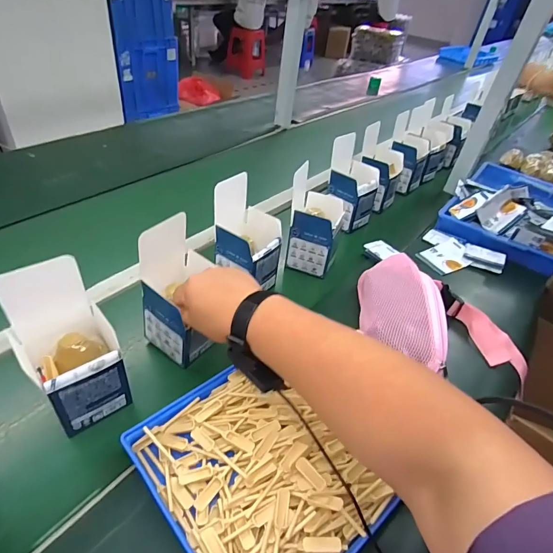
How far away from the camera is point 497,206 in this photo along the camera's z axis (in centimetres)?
80.9

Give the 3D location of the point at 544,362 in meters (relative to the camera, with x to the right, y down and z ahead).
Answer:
(0.624, 0.202, 0.884)

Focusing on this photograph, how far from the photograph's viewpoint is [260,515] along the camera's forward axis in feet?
1.147

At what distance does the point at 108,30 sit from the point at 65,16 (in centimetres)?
20.9

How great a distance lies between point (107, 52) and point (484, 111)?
201.9 cm

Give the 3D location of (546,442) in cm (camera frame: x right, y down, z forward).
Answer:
(51.6, 31.9, 71.8)

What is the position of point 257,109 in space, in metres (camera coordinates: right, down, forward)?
(-0.074, -0.635, 1.475)

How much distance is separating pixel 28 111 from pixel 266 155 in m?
1.504

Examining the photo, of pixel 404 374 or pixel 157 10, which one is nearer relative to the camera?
pixel 404 374

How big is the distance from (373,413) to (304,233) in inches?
17.33

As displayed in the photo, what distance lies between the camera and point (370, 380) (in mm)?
286

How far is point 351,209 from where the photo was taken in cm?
83.0

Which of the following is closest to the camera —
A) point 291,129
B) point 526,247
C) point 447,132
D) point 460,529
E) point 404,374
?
point 460,529

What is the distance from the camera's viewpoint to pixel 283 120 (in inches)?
50.00

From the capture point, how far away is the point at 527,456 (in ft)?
0.781

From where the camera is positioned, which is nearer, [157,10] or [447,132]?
[447,132]

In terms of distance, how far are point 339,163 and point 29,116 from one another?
187.8 cm

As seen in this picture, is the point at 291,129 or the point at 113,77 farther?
the point at 113,77

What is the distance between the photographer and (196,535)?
33.8 cm

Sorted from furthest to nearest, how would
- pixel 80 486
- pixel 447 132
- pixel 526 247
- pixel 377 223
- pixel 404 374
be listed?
1. pixel 447 132
2. pixel 377 223
3. pixel 526 247
4. pixel 80 486
5. pixel 404 374

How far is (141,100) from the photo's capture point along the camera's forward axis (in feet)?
7.666

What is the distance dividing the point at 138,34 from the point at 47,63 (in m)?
0.528

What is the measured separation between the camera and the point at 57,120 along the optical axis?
6.775 ft
